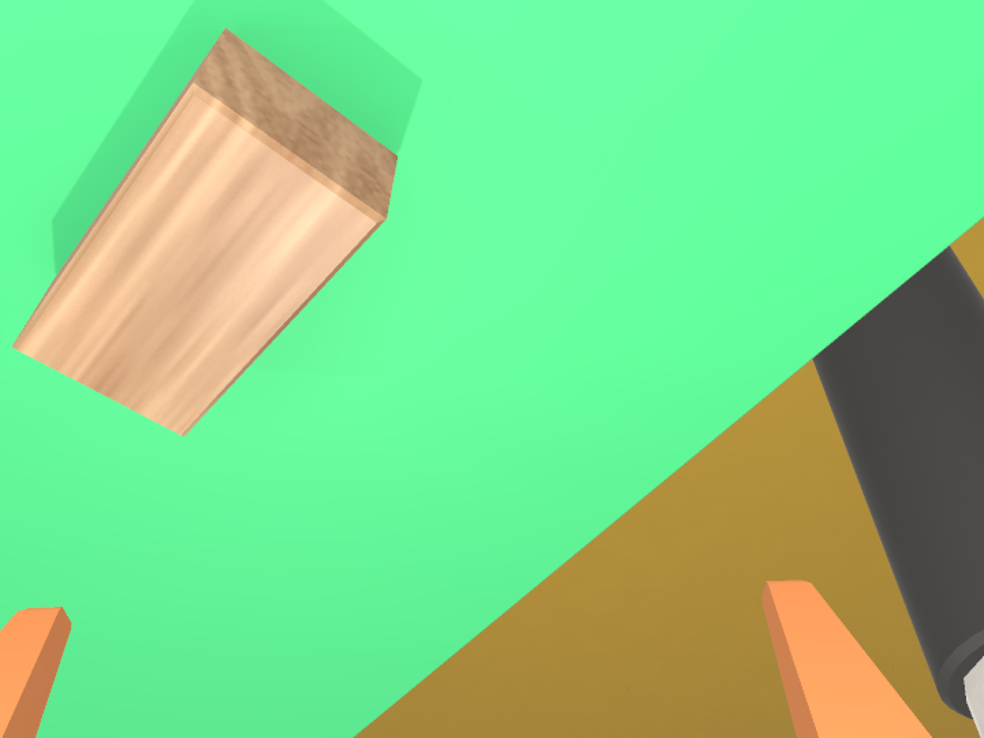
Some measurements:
the spot at (785,330) sideways distance from gripper: 10 cm right
the block at (212,239) left-right relation to gripper: Left
the spot at (842,101) left/right from fingers: 10 cm right
